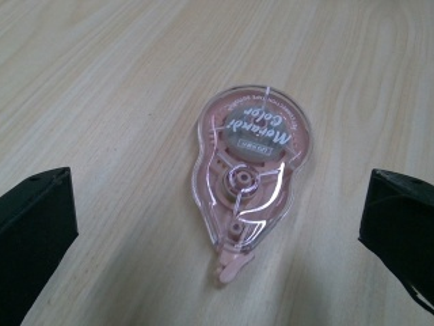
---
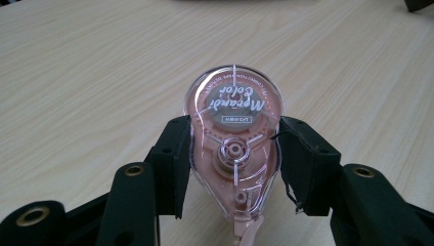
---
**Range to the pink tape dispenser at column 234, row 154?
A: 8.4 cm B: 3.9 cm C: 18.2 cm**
A

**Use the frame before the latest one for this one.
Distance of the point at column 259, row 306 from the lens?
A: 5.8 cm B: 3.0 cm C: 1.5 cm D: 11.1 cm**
D

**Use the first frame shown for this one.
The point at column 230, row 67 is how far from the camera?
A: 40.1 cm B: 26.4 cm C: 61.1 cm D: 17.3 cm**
D

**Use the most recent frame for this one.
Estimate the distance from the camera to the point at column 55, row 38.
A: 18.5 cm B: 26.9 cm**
B

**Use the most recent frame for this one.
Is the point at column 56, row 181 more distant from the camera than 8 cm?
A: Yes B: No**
A

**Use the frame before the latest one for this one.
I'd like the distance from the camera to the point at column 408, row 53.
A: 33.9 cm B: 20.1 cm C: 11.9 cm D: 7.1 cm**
B

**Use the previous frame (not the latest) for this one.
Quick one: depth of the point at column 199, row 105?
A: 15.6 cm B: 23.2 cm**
A

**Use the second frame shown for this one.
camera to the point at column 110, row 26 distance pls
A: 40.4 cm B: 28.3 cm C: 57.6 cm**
B

